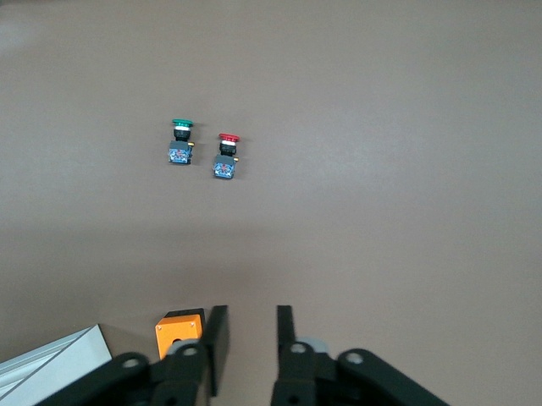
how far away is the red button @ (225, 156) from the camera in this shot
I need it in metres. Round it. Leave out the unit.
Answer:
0.59
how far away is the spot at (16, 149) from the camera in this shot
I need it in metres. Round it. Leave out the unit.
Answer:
0.62
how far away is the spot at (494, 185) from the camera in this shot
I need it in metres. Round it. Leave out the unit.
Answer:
0.60
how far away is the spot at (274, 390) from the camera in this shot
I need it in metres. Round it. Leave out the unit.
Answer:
0.09
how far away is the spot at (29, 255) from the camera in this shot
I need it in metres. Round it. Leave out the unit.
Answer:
0.63
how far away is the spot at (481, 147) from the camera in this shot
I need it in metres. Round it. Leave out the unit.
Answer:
0.60
